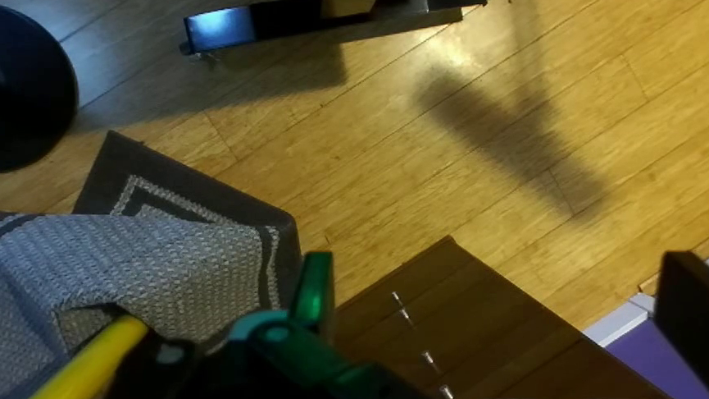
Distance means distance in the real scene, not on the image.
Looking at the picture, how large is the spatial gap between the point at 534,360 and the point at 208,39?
0.903 meters

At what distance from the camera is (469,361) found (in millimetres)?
820

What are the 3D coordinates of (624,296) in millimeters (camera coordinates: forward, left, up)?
(1491, -686, -247)

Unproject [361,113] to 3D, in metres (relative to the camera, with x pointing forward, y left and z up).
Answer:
(1.407, -0.016, 0.200)

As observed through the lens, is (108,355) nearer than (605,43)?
Yes

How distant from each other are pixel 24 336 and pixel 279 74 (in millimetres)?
774

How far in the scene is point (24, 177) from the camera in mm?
1380

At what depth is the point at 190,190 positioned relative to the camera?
140.6 centimetres

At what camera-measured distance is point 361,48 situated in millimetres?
1394

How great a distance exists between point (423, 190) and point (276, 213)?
35.1 centimetres

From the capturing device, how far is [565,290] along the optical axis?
4.854 feet

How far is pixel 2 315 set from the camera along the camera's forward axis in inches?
49.58

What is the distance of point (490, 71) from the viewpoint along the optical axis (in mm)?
1415

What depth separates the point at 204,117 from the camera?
4.557 feet

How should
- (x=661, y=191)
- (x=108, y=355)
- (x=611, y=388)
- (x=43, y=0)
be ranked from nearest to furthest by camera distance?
(x=611, y=388), (x=108, y=355), (x=43, y=0), (x=661, y=191)

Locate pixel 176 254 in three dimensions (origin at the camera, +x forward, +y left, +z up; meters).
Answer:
(1.246, 0.363, -0.114)

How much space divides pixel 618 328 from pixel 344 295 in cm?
66.6

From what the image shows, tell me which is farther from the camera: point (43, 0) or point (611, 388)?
point (43, 0)

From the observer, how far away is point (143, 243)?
1257 millimetres

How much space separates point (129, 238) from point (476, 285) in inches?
28.35

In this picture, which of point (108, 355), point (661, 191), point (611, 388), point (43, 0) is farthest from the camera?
point (661, 191)

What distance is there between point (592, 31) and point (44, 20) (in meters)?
1.244

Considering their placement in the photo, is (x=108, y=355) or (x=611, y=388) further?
(x=108, y=355)
